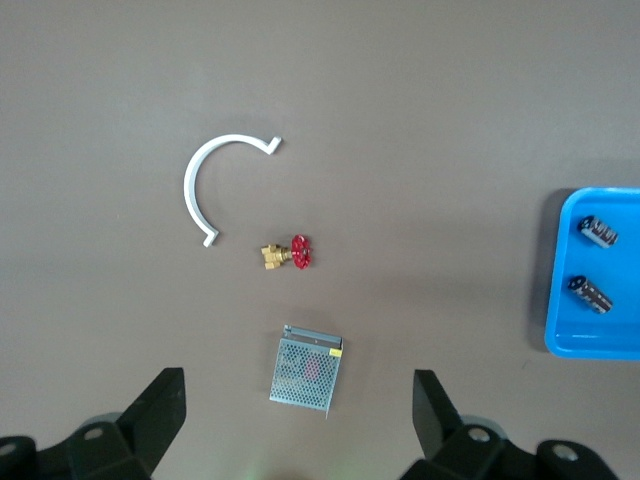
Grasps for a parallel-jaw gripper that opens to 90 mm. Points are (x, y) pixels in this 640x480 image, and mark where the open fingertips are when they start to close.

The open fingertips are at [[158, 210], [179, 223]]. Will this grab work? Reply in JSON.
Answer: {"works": false, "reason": "misses"}

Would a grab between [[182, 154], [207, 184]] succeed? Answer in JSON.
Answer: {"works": true}

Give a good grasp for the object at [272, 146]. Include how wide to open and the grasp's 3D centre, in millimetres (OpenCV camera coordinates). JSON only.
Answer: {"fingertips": [[190, 154], [207, 166]], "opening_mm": 31, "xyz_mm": [-190, -128, 592]}

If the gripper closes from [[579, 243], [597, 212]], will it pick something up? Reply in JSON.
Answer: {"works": true}

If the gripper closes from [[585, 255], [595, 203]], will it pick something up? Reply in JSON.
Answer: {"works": true}

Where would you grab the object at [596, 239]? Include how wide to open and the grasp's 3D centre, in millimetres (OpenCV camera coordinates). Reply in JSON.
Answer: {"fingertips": [[579, 243], [601, 216]], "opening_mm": 50, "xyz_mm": [406, -22, 583]}

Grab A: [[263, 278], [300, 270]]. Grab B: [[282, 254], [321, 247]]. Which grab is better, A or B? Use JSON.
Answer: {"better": "B", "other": "finger_hits_object"}

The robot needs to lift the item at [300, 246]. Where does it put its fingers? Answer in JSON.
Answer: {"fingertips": [[287, 251], [315, 247]]}

